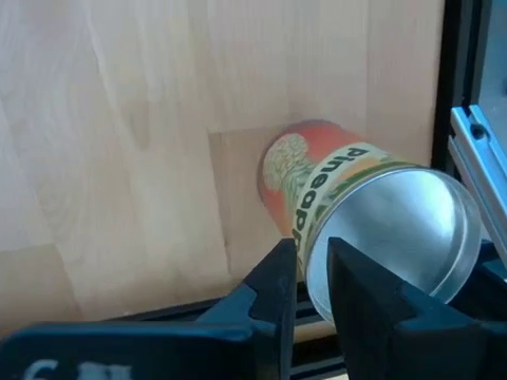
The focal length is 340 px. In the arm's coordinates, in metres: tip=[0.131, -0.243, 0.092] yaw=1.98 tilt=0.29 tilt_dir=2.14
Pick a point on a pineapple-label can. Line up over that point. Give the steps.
Pineapple-label can: at (378, 228)
Spot straight below the gripper: (289, 231)
Gap right in the image ≈ 0.033 m
Gap up in the image ≈ 0.000 m
Image right, in the arm's axes = (cos(yaw), sin(yaw)) = (cos(1.98), sin(1.98)) = (-0.398, 0.917)
Image up, in the arm's axes = (-sin(yaw), cos(yaw)) = (-0.917, -0.398)
Move = gap right × image right + gap up × image up = 0.033 × (-0.398, 0.917) + 0.000 × (-0.917, -0.398) = (-0.013, 0.030) m
New position = tip + move = (0.131, -0.243) + (-0.013, 0.030) = (0.118, -0.213) m
Length of the move = √((-0.013)² + 0.030²) = 0.033 m
Lined up before moving (within 0.02 m)? 0.033 ≥ 0.02, so no
